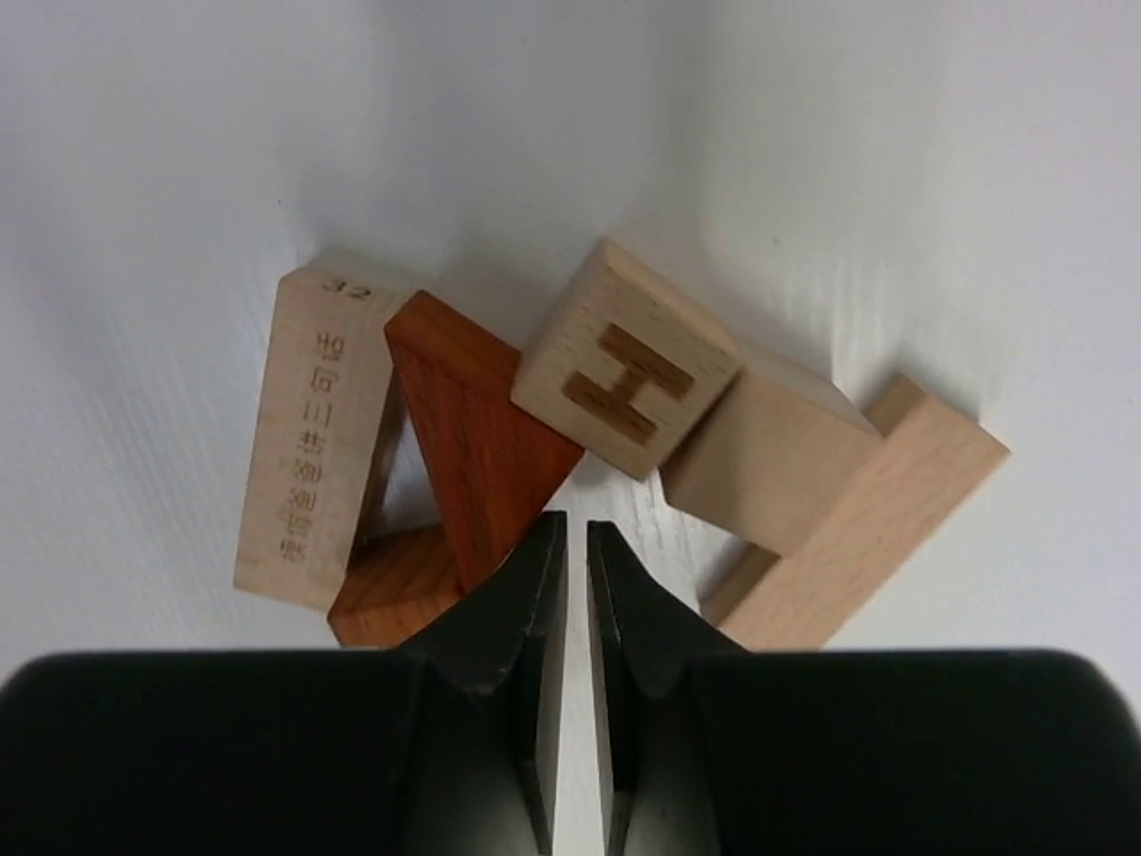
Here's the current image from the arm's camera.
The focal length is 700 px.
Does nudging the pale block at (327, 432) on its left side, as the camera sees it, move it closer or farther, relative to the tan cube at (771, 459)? closer
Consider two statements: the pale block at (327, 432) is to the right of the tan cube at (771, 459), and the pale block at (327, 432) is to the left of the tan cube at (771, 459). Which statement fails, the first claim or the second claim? the first claim
